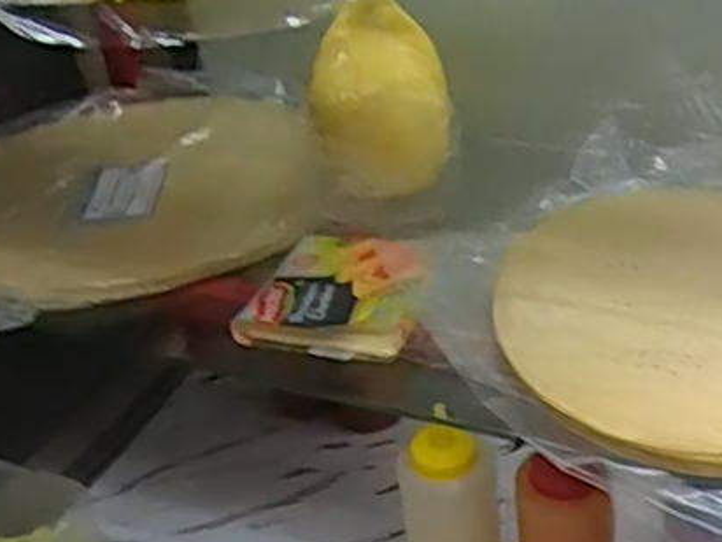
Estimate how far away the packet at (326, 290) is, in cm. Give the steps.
Endpoints: (236, 314), (415, 328)
True size ≈ 10.0 cm
Size in the image = √((415 - 236)² + (328 - 314)²) = 180 px
Focal length ≈ 980 px
Depth = focal length × true size / size in the image = 980 × 10.0 / 180 = 54.4 cm
